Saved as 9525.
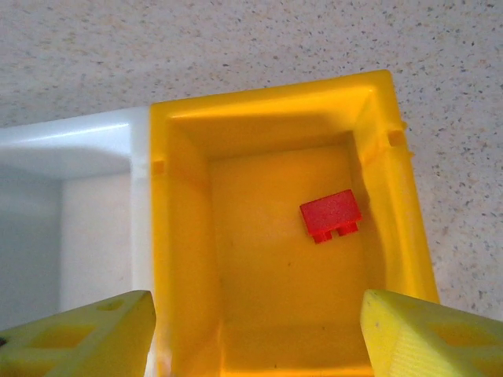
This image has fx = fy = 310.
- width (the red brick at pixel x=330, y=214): 0.8 inches.
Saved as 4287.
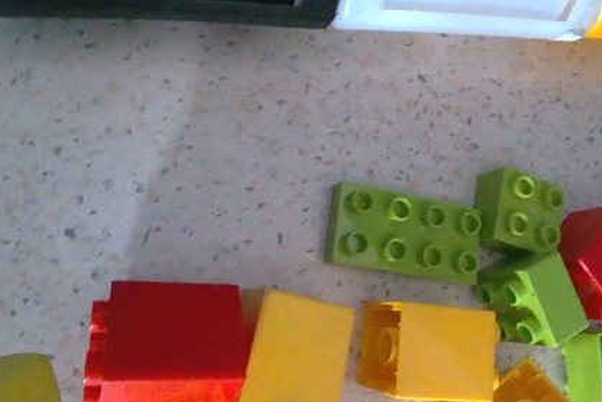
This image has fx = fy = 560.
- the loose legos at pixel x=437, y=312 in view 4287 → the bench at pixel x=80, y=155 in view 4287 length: 5.3 inches.
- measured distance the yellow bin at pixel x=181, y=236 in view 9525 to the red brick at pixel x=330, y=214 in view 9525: 3.3 inches.
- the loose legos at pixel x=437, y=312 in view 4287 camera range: 7.6 inches.
